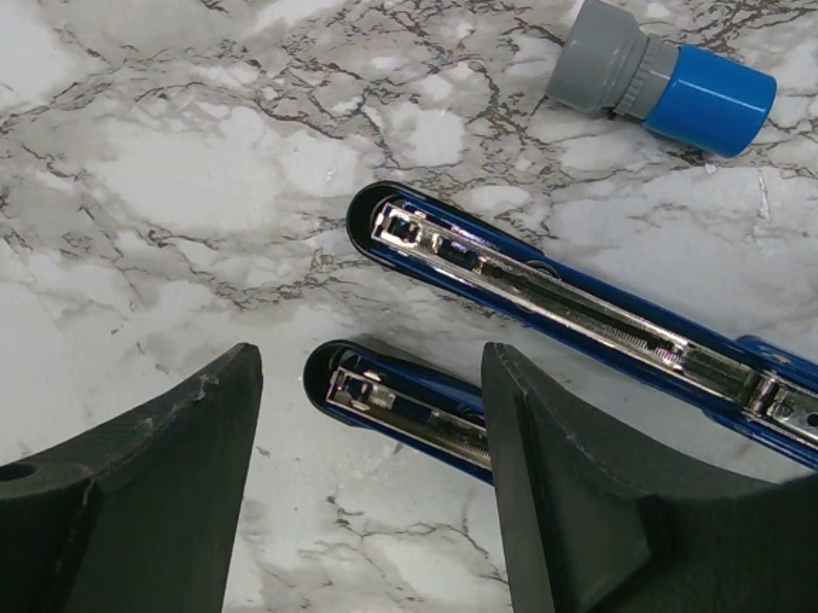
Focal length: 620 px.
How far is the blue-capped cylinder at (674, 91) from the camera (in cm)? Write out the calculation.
Physical span ~ 6.4 cm
Edge pixels: (564, 44), (760, 128)
Span in pixels = sqrt((760 - 564)**2 + (128 - 44)**2) = 213 px
Distance = focal length * physical span / span in pixels = 620 * 6.4 / 213 = 18.6 cm
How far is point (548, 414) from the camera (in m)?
0.097
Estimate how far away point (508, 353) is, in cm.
13.3
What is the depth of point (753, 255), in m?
0.210
